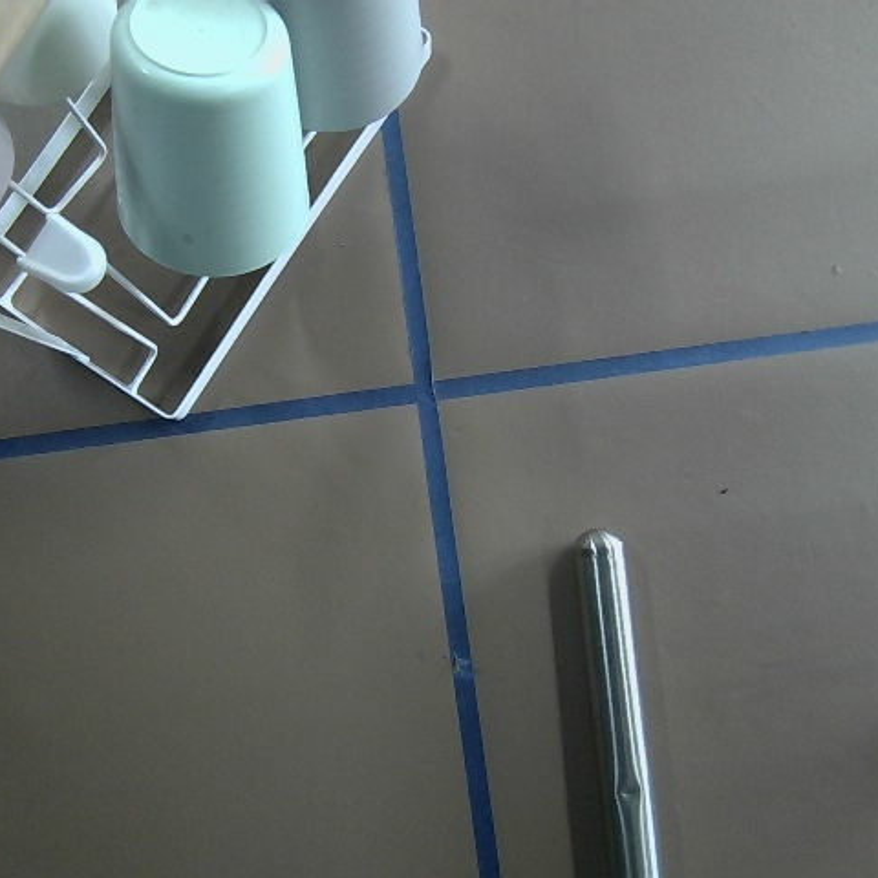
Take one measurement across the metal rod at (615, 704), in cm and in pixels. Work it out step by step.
Actual span ≈ 2.0 cm
Edges: (597, 707), (641, 702)
Span in the image = √((641 - 597)² + (707 - 702)²) = 44 px
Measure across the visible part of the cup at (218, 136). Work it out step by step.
Actual span ≈ 6.3 cm
Edges: (116, 141), (300, 132)
Span in the image = √((300 - 116)² + (141 - 132)²) = 184 px
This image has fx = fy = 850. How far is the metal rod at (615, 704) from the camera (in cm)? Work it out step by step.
Distance = focal length × actual span / span in the image = 850 × 2.0 / 44 = 38.6 cm
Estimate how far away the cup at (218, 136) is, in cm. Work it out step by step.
Distance = focal length × actual span / span in the image = 850 × 6.3 / 184 = 29.1 cm
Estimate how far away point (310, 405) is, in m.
0.420
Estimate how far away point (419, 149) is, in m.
0.424
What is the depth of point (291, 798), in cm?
40.9
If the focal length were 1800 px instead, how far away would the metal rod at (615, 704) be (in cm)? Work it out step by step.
Distance = focal length × actual span / span in the image = 1800 × 2.0 / 44 = 81.8 cm
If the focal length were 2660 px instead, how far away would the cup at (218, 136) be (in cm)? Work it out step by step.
Distance = focal length × actual span / span in the image = 2660 × 6.3 / 184 = 91.1 cm
